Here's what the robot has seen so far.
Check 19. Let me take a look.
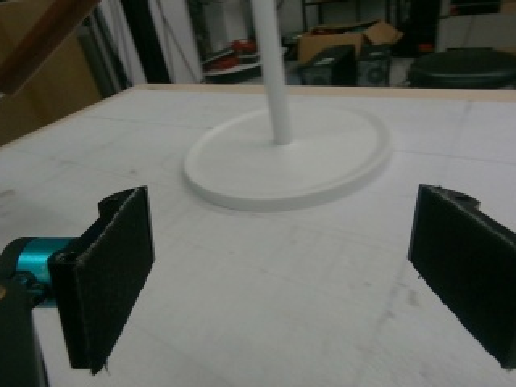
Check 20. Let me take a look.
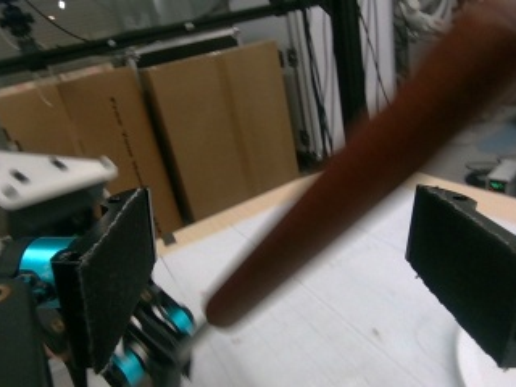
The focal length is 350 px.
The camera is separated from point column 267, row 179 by 2139 mm.
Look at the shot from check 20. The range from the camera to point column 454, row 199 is 87 mm.
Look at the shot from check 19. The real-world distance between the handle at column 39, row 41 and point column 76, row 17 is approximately 31 mm.
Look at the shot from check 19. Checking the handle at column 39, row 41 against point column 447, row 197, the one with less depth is point column 447, row 197.
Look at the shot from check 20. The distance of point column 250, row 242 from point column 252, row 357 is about 208 mm.
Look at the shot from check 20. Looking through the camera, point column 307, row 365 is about 315 mm away.
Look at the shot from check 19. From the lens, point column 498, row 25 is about 1651 mm away.
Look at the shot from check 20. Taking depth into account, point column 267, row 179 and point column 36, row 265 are 2070 mm apart.
